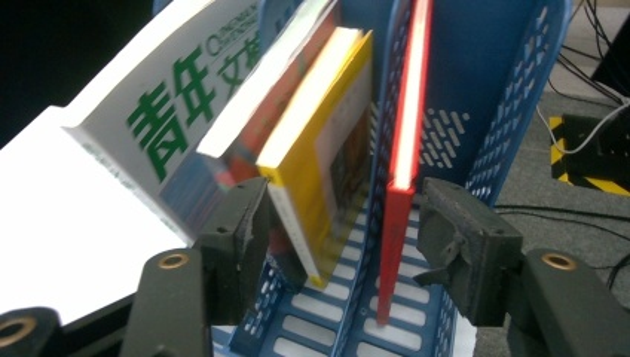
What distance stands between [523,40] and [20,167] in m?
0.717

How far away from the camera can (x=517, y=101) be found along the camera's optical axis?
21.1 centimetres

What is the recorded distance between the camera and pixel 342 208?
33.0 cm

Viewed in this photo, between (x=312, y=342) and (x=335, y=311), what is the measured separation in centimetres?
3.8

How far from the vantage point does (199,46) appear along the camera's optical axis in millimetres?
231

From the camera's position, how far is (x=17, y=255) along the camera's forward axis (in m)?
0.439

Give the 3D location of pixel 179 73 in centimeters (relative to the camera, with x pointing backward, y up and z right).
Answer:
(-22.0, 7.2, -9.3)

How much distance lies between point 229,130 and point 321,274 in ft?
0.674

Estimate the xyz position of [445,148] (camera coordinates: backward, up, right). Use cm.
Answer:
(-34.8, 3.3, 14.1)

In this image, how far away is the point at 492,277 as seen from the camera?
0.072 metres

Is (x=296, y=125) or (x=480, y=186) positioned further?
(x=480, y=186)

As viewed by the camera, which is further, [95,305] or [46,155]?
[46,155]

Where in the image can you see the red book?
(406, 134)

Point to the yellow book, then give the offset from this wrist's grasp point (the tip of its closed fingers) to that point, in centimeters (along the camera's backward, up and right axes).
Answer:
(320, 149), offset (-11.9, 2.7, -0.5)

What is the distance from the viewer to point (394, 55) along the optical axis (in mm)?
200

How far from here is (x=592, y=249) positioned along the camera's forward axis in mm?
971

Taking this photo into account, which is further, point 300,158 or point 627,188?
point 627,188

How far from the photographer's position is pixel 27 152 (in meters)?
0.556

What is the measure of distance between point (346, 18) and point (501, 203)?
1048 mm
